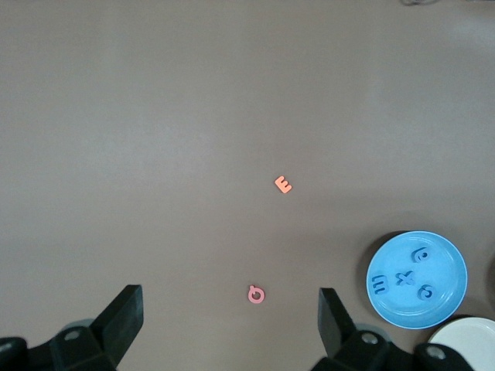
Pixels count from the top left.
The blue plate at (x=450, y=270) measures 7.8 inches across.
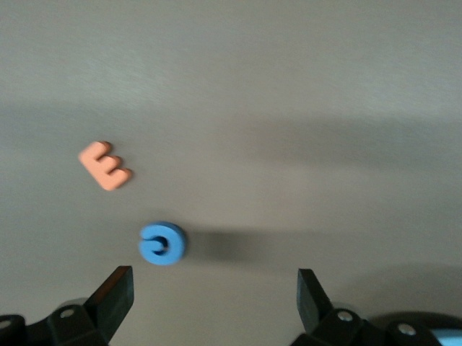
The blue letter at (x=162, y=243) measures 1.3 inches across.
